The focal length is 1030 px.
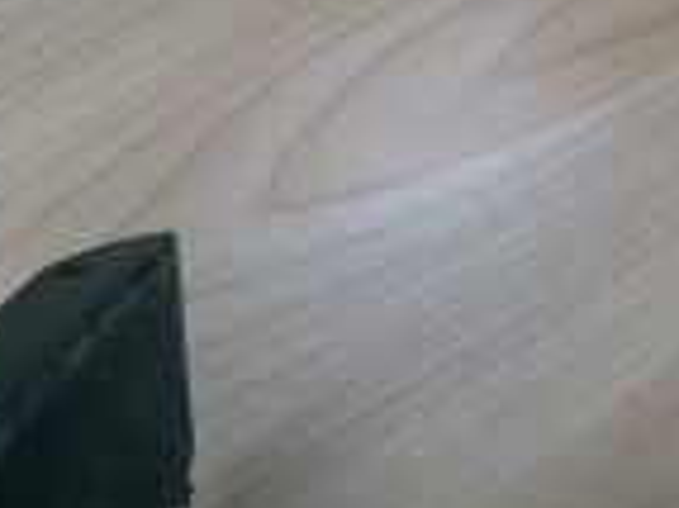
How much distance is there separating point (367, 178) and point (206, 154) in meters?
0.021

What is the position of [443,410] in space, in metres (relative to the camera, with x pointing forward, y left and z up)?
(0.119, -0.012, -0.018)

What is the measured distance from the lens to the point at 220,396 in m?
0.119

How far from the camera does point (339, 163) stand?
5.37 inches

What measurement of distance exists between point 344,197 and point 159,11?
1.54 inches

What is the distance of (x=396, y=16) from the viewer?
151mm

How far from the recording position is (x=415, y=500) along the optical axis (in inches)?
4.46

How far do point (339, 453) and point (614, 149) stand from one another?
5.9cm

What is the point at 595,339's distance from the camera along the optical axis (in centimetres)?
12.5

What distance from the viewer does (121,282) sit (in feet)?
0.280

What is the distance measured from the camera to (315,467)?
11.5cm

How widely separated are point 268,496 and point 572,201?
0.056 m

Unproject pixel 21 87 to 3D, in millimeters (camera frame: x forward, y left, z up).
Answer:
(139, 40, 21)

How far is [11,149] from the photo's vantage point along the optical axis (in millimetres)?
134

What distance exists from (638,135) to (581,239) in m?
0.021

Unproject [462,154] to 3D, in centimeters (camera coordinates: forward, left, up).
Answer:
(13.9, -1.7, 1.3)

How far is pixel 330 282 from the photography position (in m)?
0.127

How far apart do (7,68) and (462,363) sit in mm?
71
